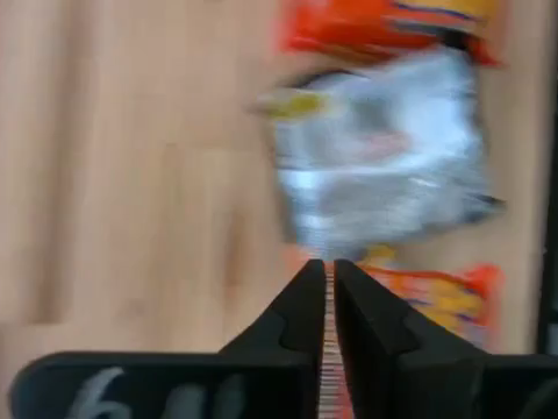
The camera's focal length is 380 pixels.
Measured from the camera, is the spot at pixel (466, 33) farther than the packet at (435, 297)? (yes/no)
no

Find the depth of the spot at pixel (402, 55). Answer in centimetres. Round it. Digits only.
23

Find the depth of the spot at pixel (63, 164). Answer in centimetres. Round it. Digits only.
23

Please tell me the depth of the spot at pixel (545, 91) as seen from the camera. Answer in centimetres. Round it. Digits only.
27

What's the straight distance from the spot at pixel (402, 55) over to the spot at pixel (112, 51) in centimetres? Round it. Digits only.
18

